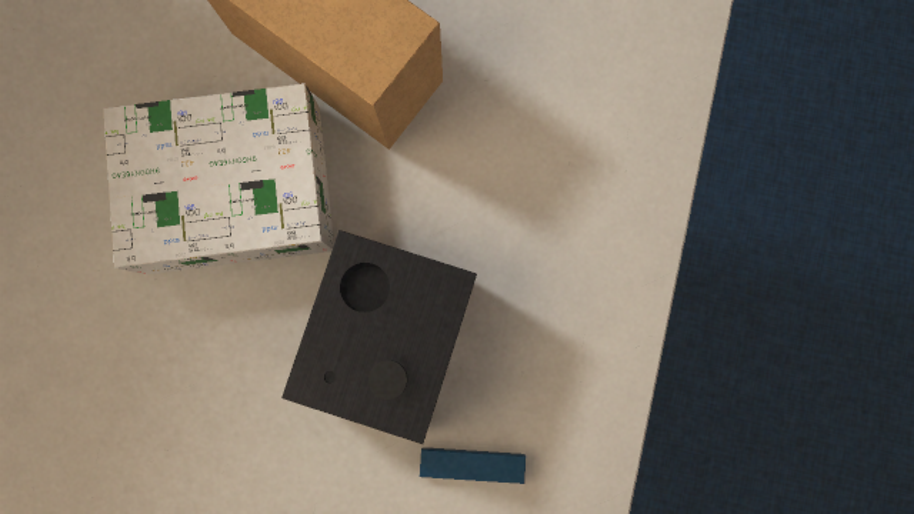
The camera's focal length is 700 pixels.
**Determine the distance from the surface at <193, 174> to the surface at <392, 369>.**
about 23 cm

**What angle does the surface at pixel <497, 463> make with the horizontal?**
about 1°

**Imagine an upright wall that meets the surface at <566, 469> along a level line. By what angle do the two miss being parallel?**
about 90°

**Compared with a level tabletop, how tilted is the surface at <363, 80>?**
about 0°

